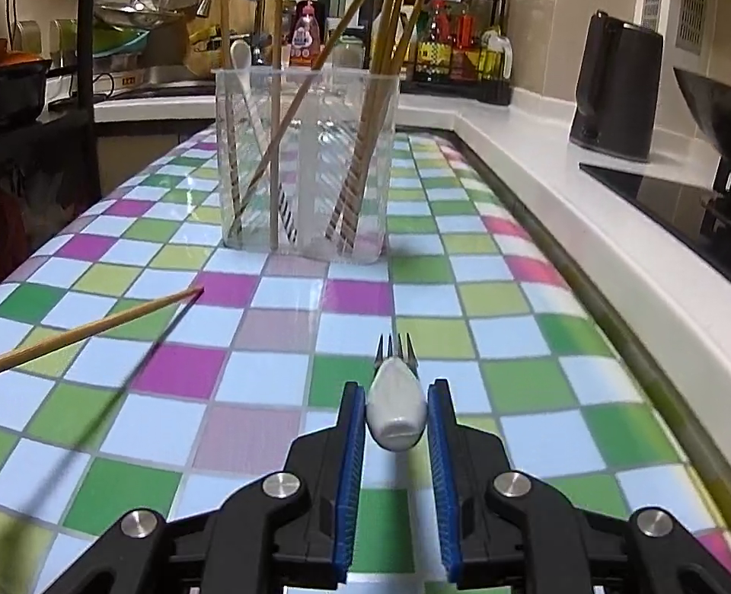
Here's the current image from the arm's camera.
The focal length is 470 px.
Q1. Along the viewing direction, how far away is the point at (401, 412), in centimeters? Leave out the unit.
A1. 11.9

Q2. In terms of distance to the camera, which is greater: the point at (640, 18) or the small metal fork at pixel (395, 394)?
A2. point at (640, 18)

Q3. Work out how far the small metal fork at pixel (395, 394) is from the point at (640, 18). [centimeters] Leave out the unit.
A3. 117.1

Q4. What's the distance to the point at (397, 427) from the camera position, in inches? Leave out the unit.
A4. 4.6

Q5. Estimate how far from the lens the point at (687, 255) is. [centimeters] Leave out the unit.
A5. 32.3

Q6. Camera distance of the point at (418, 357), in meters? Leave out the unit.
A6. 0.280

